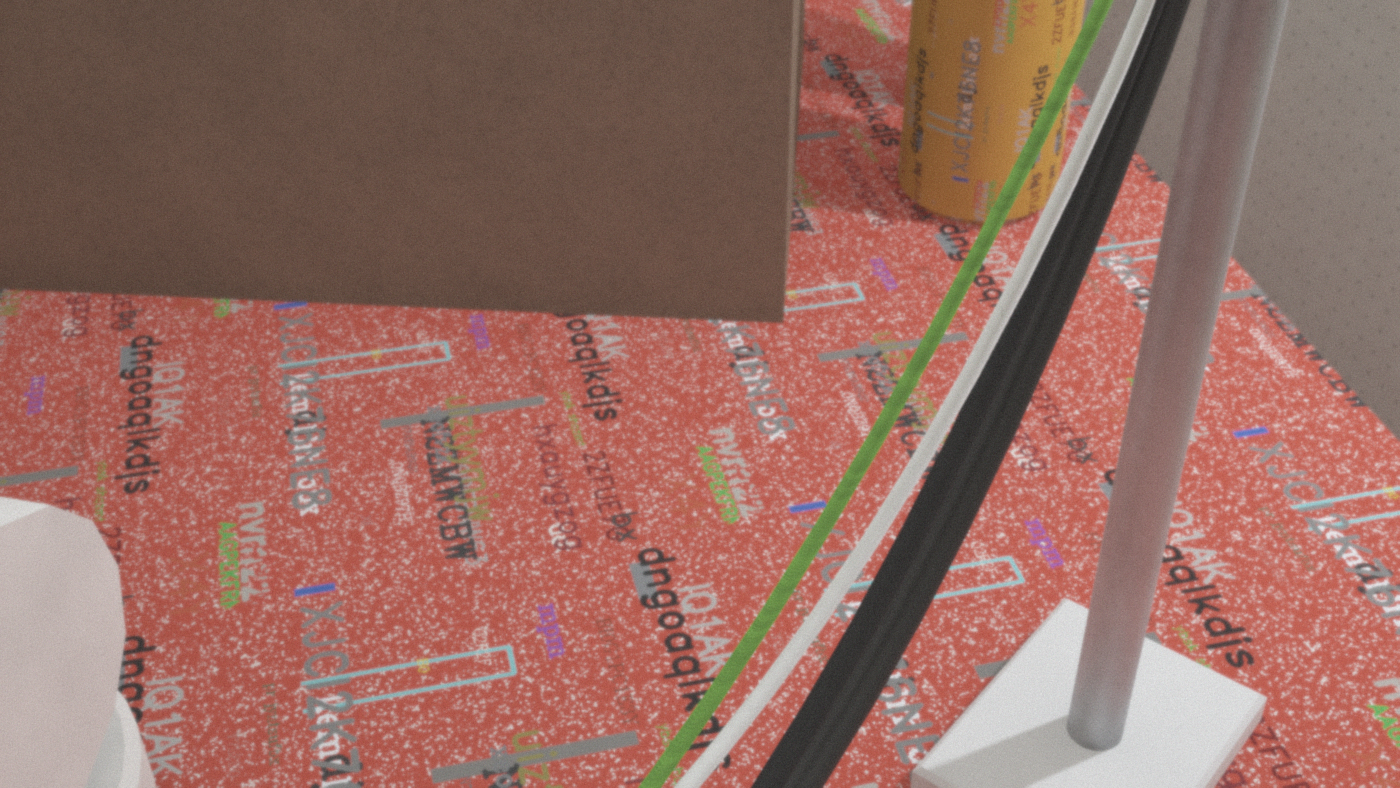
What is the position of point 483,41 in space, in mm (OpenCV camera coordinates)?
(-87, -141, 669)

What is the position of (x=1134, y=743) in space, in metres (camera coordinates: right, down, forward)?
(0.139, 0.112, 0.532)

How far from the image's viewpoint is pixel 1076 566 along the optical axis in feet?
2.03

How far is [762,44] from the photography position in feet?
2.16

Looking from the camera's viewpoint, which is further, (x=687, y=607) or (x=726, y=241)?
(x=726, y=241)

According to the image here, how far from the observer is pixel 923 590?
35.5cm

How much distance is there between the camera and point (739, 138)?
2.251 ft

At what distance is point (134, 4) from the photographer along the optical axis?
2.203ft

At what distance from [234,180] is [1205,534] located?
1.403 feet

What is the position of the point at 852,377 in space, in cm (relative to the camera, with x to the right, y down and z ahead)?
(6.5, -0.7, 71.0)

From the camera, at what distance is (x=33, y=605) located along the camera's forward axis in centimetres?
44.7

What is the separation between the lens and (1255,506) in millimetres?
643

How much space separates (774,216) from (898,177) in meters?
0.14

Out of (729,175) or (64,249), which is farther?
(64,249)

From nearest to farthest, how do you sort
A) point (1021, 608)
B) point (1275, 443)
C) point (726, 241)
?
point (1021, 608)
point (1275, 443)
point (726, 241)

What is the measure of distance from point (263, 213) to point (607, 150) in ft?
0.52

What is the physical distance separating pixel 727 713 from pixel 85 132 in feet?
1.24

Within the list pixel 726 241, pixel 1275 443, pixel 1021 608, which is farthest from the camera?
pixel 726 241

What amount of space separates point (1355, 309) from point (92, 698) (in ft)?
2.75

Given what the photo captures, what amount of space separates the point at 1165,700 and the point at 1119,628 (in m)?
0.07

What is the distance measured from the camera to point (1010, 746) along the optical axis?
531mm

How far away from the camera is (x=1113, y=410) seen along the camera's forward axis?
2.266 ft
